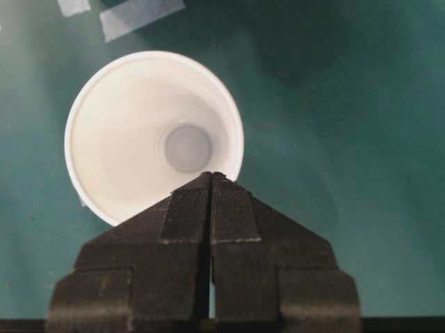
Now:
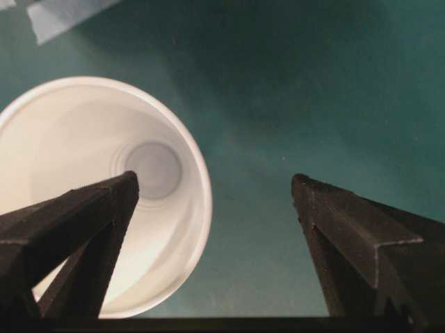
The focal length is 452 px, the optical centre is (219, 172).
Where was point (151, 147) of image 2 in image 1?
[189, 129]
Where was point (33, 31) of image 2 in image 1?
[102, 31]
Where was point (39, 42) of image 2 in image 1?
[106, 40]
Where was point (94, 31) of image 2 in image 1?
[151, 34]
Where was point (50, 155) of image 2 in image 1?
[117, 119]
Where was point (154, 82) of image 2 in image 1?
hidden
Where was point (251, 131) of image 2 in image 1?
[271, 122]
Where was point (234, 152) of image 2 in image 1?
[256, 138]
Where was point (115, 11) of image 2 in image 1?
[169, 20]
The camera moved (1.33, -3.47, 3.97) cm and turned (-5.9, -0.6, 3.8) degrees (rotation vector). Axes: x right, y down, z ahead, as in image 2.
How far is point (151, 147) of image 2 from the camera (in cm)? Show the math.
Same point in image 1: (189, 129)
Lens distortion: small
Corrected for the turn = (189, 129) rotated by (5.9, 0.6, -3.8) degrees = (189, 83)
Disparity in y = 83 - 147 = -64 px
Pixels from centre = 83 - 172 = -89 px
Depth = (focal length × move down - pixels from centre × move ahead) / disparity = (452 × (-3.47) - (-89) × 3.97) / (-64) = (-1568.44 - (-353.33)) / (-64) = -1215.11 / (-64) = 19.0 cm
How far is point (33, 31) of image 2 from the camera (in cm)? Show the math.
Same point in image 1: (102, 31)
Lens distortion: small
Corrected for the turn = (102, 31) rotated by (5.9, 0.6, -3.8) degrees = (92, -13)
Disparity in x = 92 - 33 = 59 px
Pixels from centre = 92 - 219 = -127 px
Depth = (focal length × move right - pixels from centre × move ahead) / disparity = (452 × 1.33 - (-127) × 3.97) / 59 = (601.16 - (-504.19)) / 59 = 1105.35 / 59 = 18.7 cm
